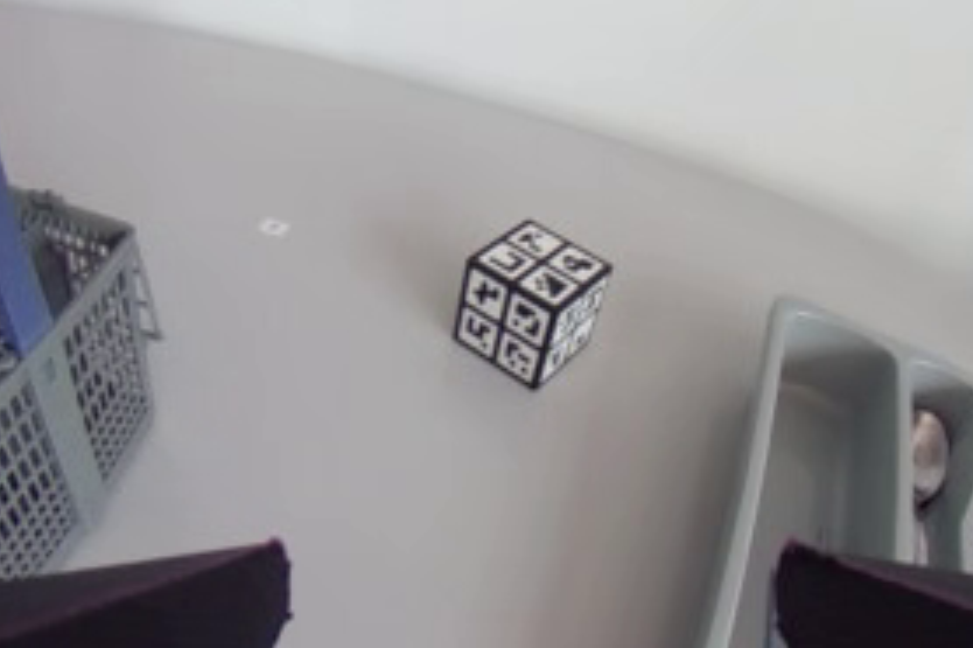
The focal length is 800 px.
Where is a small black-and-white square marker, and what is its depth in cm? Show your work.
Pixel: (530, 295)
Edge pixels: (492, 360), (564, 240)
Apparent span = √((564 - 492)² + (360 - 240)²) = 140 px
Real span ≈ 7.9 cm
Distance = focal length · real span / apparent span = 800 · 7.9 / 140 = 45.1 cm
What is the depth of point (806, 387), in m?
0.487
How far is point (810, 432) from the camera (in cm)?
47.0
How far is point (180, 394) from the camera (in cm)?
39.3
